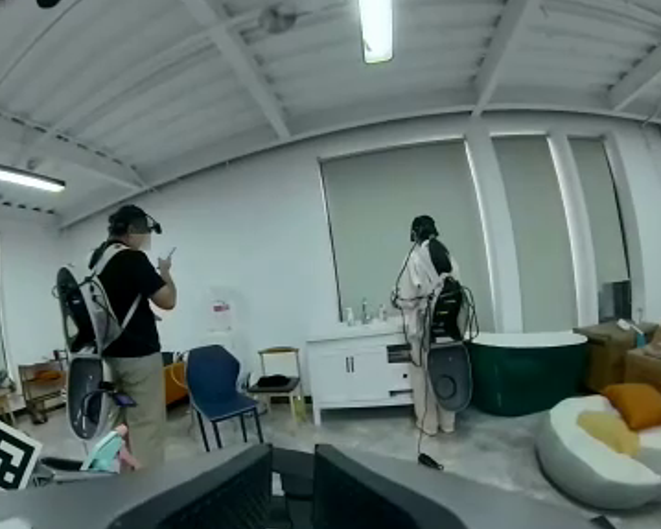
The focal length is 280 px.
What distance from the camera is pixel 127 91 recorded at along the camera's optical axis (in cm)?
167.5

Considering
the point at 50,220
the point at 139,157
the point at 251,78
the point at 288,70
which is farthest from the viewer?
the point at 50,220

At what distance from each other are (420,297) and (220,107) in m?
2.270

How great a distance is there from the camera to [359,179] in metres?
2.832

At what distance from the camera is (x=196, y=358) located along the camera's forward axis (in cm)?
178.9

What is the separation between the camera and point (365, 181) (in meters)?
2.824

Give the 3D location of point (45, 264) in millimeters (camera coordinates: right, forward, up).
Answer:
(-3996, 2764, 161)

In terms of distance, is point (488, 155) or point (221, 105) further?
point (488, 155)

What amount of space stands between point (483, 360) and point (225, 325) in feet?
7.598

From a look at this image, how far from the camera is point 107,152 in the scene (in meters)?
2.249

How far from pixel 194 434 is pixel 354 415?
4.607ft

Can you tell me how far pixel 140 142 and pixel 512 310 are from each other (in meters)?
3.898

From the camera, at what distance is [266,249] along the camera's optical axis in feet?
9.182

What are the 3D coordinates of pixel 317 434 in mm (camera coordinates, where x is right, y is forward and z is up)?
(-70, 1878, -1284)

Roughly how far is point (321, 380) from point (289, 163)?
2.167 meters

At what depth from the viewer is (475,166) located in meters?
2.633

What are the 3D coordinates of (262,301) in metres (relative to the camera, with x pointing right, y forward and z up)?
(-0.687, 2.733, -0.366)

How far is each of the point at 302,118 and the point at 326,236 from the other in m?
1.174

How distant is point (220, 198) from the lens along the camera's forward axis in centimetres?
291.0

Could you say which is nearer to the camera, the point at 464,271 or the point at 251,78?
the point at 251,78

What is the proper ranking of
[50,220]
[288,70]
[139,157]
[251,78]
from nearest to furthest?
[251,78]
[288,70]
[139,157]
[50,220]

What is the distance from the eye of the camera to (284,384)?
2.024 metres

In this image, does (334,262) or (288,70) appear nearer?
(288,70)
